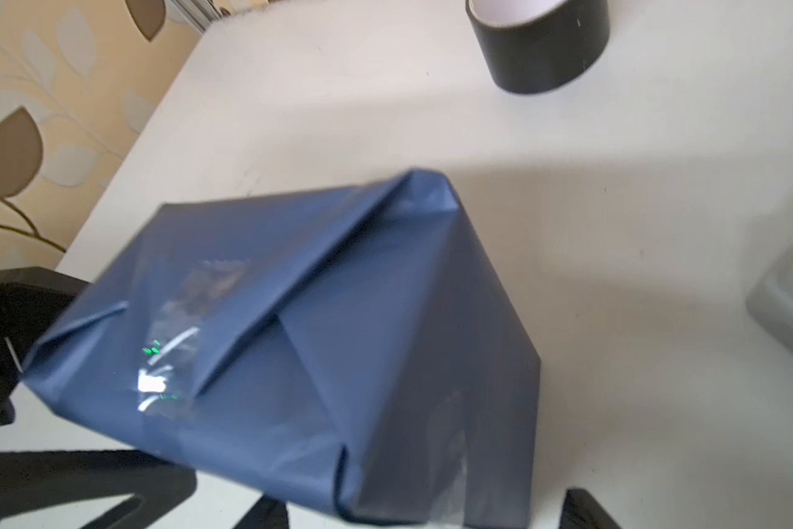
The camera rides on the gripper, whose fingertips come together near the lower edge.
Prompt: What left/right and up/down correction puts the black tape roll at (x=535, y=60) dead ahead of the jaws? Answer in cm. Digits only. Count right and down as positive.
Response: [7.1, -8.5]

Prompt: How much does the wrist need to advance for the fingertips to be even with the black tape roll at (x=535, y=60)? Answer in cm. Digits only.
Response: 22.0

